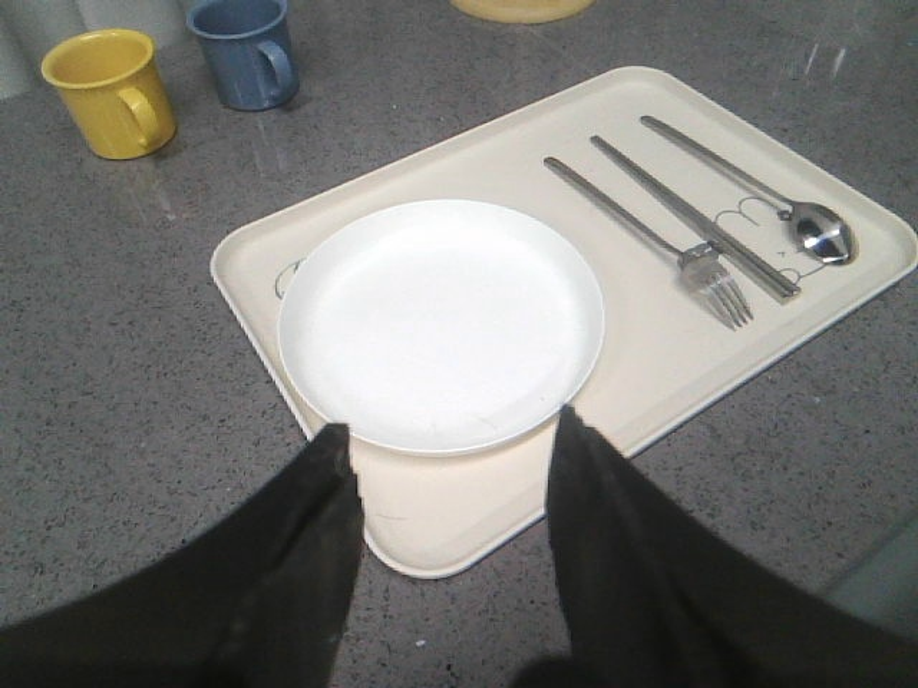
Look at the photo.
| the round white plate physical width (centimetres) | 18.1 |
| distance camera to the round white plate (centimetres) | 40.9 |
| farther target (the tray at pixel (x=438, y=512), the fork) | fork |
